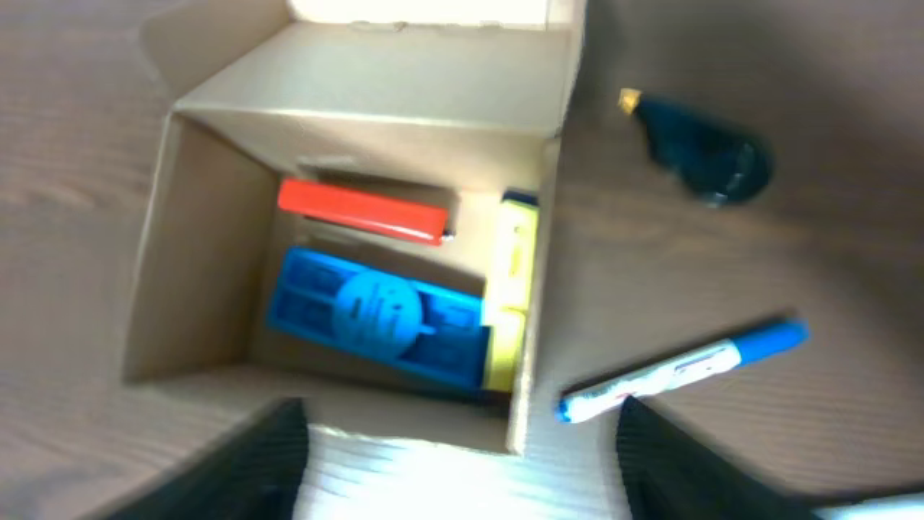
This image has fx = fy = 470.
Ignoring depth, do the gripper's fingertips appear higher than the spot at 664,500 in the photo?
Yes.

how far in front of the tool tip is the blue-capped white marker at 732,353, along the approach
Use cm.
Something like 14 centimetres.

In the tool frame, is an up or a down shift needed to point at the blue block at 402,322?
In the gripper's own frame, pointing straight at the blue block at 402,322 requires the gripper to move down.

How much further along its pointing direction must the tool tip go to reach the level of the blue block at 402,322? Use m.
Approximately 0.16 metres.

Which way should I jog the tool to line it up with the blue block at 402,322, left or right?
Left, as far as I can tell.

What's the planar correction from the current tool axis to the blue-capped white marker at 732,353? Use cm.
It's 15 centimetres to the right and 8 centimetres down in the gripper's frame.

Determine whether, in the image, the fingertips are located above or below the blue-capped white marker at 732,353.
In the image, the fingertips are below the blue-capped white marker at 732,353.

